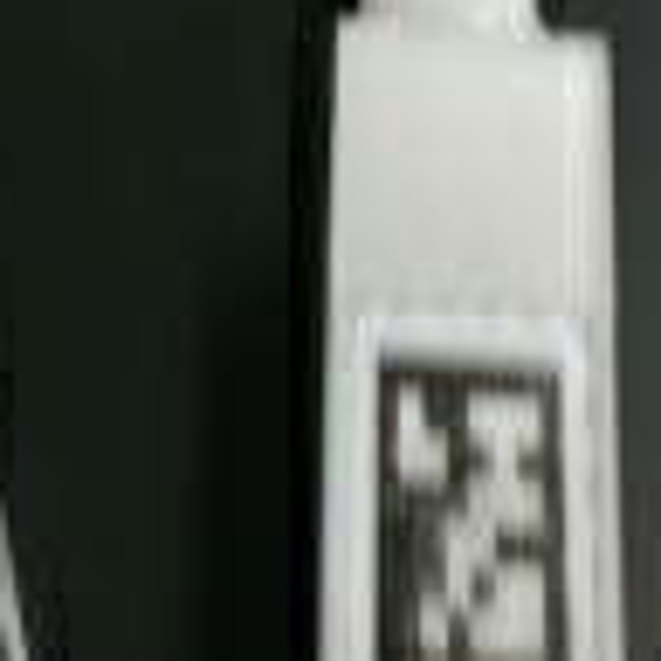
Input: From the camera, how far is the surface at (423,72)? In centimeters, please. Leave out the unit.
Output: 11.8
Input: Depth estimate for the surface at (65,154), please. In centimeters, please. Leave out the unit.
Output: 14.9
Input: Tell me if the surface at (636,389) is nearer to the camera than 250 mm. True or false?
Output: true
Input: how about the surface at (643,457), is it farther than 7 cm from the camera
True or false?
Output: true
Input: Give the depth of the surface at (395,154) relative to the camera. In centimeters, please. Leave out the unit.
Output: 11.7
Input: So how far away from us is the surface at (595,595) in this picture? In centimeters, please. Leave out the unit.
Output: 10.8
